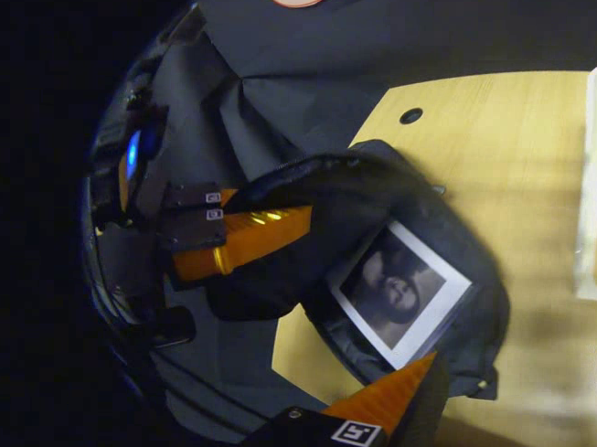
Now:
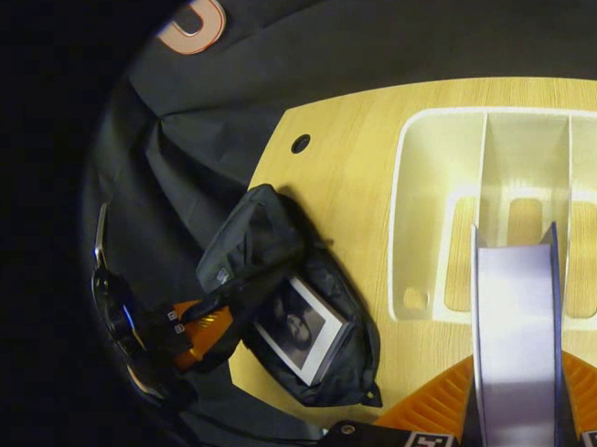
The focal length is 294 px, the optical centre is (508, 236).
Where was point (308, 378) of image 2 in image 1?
[401, 360]
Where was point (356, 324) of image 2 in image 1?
[485, 285]
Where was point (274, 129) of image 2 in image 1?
[376, 105]
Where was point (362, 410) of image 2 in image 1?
[466, 404]
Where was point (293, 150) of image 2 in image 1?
[403, 121]
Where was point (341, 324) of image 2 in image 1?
[468, 284]
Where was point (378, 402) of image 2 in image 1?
[491, 394]
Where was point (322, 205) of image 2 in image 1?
[441, 166]
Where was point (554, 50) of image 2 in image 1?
out of view
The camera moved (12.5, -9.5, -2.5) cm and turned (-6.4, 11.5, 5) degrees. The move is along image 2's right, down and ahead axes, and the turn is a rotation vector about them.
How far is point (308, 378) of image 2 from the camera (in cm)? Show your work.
Match in image 1: (401, 360)
Lens distortion: too large to triangulate
Estimated depth: about 32.5 cm
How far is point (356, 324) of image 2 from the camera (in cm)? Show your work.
Match in image 1: (485, 285)
Lens distortion: too large to triangulate
Estimated depth: about 35.6 cm
